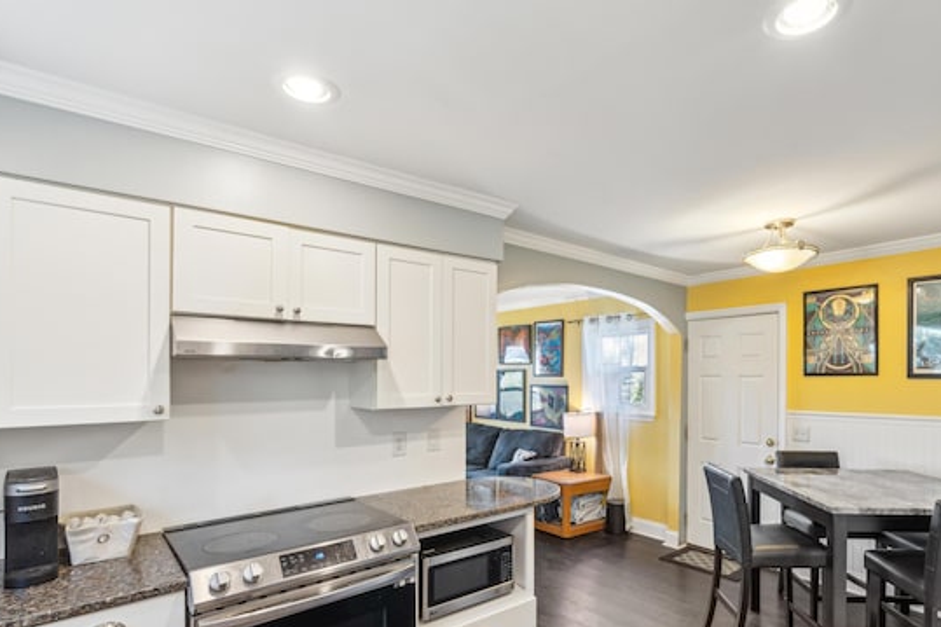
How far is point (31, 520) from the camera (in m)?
1.56
